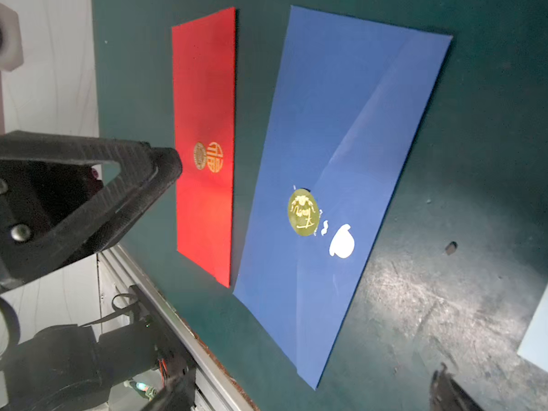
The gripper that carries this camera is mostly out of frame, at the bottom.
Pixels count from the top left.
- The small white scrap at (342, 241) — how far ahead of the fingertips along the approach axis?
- about 10.2 centimeters
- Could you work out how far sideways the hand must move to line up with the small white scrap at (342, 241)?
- right 2.3 centimeters
